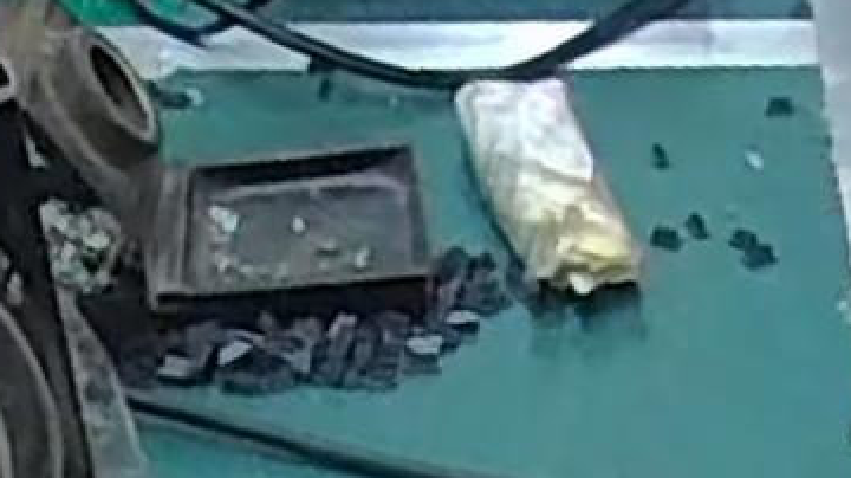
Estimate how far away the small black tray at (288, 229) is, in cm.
49.4
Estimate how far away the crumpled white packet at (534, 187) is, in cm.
50.3
